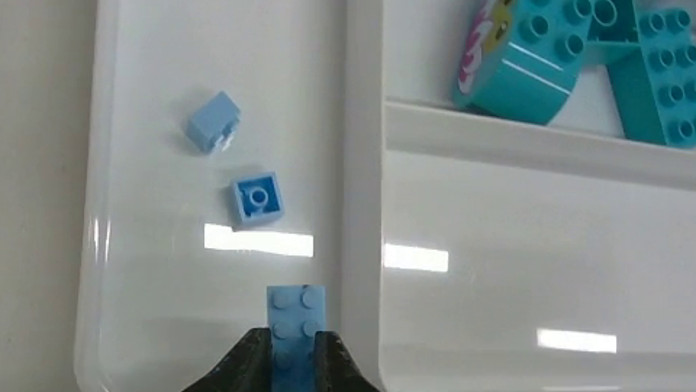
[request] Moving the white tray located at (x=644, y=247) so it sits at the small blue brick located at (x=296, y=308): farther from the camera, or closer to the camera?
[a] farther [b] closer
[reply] b
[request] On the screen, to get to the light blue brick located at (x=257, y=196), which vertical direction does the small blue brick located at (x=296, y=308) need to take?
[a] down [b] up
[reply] b
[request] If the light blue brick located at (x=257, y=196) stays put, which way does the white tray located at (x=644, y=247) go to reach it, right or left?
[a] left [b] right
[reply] a
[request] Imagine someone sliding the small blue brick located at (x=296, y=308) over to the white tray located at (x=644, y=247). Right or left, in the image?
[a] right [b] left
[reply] a
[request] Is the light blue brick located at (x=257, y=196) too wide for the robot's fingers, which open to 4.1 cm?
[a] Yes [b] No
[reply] b
